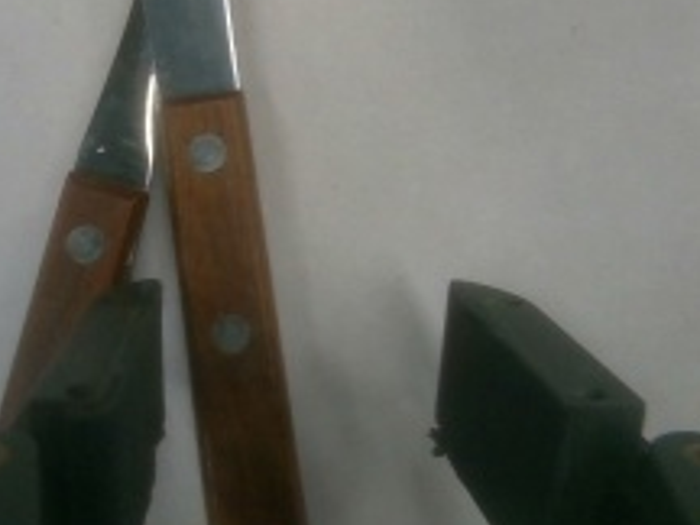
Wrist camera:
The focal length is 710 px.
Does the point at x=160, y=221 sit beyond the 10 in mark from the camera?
no
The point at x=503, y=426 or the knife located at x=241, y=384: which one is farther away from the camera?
The knife located at x=241, y=384 is the farther one.
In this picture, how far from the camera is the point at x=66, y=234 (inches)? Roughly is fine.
4 in from the camera.
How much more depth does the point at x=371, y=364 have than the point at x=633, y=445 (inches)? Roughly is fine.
Around 2 in, I think.
